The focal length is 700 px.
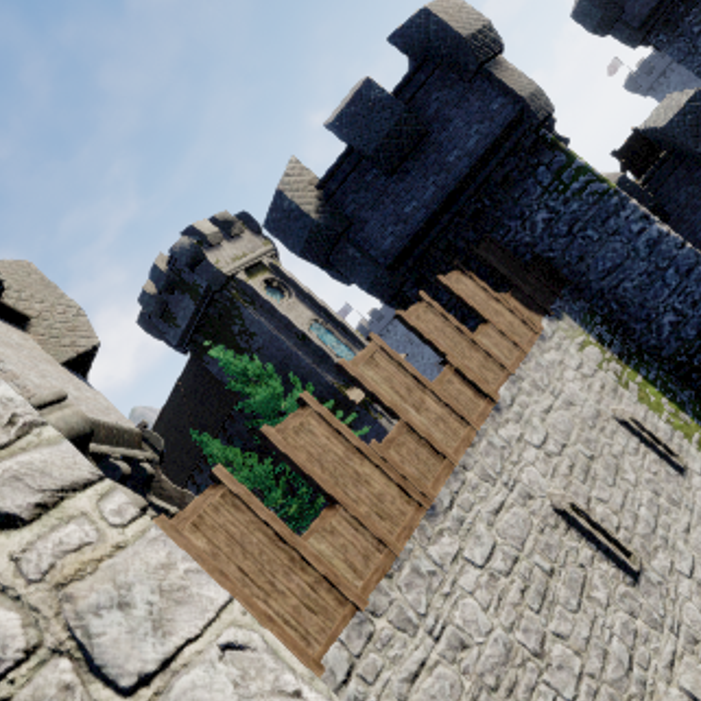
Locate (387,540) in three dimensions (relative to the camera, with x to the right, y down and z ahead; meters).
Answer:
(0.43, 2.25, 8.22)

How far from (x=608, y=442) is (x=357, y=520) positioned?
610 cm

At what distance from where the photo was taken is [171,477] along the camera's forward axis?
170ft

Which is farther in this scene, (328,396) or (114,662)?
(328,396)

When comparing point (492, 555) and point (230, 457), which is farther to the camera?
point (230, 457)

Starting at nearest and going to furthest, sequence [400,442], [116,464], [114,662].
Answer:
[114,662] → [116,464] → [400,442]

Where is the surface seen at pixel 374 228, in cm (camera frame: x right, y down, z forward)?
(55, -285, 1641)

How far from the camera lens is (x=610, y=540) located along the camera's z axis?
10400 millimetres

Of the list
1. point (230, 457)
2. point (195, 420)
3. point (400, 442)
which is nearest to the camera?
point (400, 442)

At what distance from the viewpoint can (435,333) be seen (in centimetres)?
1192

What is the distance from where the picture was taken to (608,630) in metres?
9.17

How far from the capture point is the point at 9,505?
2094 mm

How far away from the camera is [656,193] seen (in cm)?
2036

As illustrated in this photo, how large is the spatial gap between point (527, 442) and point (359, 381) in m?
3.10

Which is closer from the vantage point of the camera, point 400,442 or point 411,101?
point 400,442

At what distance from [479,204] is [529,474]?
797 cm

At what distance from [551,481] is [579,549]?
3.71 ft

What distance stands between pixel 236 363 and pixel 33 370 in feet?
94.7

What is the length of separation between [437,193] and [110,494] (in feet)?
47.9

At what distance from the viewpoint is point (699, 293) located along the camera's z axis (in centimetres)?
1582

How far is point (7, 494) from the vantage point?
6.97 ft

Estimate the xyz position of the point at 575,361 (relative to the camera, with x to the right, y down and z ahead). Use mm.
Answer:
(4421, 228, 13822)

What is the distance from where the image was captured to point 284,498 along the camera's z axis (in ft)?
136
